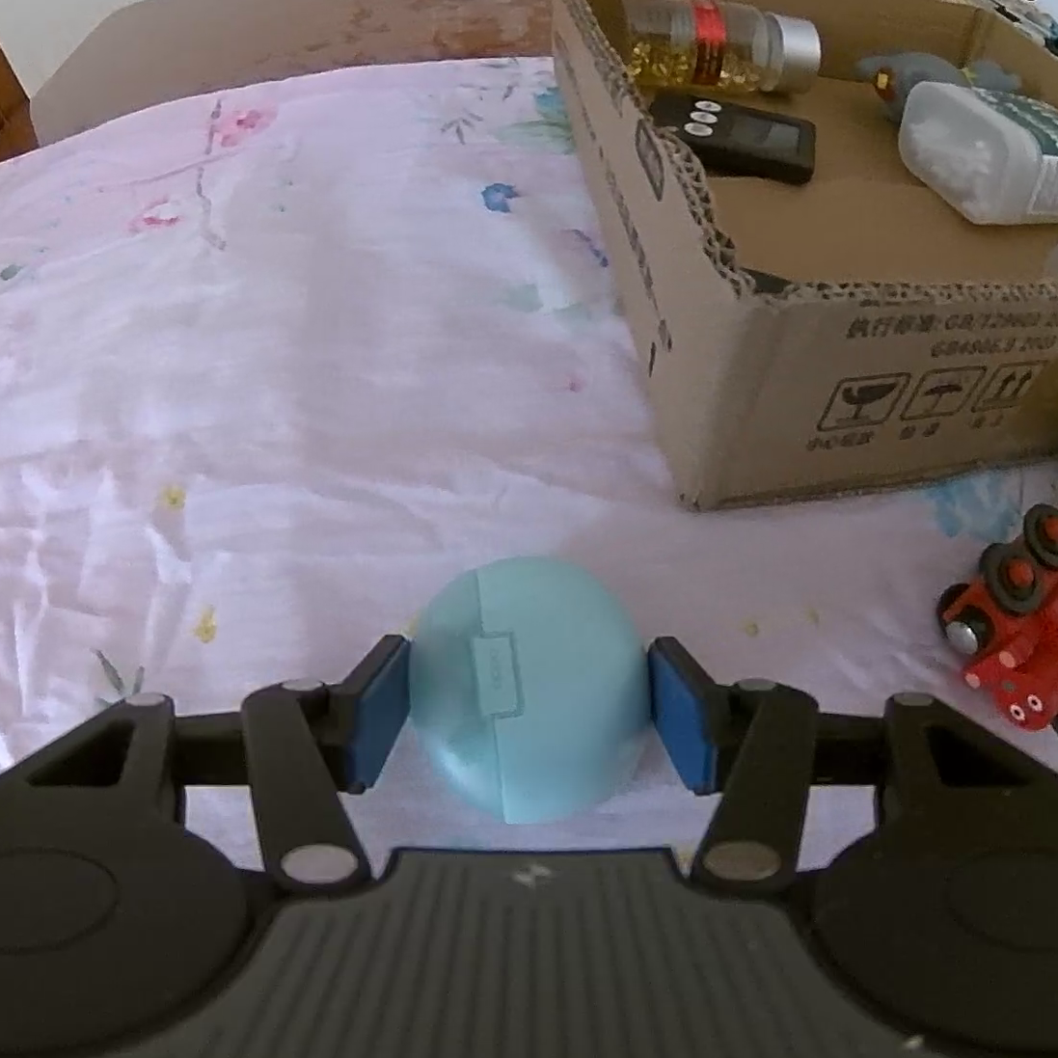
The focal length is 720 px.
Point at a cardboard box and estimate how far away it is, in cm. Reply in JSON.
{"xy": [972, 373], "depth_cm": 14.6}
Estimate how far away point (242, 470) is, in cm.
18.7
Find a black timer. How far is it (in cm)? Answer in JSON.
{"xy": [737, 138], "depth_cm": 24.3}
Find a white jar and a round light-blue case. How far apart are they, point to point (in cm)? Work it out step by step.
White jar: at (1006, 153), depth ≈ 19.9 cm
Round light-blue case: at (529, 684), depth ≈ 13.1 cm
Offset across the image ≈ 23.4 cm
Depth offset = 19.9 - 13.1 = 6.8 cm
Total distance = sqrt(offset across the image^2 + depth offset^2) = sqrt(23.4^2 + 6.8^2) = 24.4 cm
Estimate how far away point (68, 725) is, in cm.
14.5
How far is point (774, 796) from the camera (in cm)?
7.0
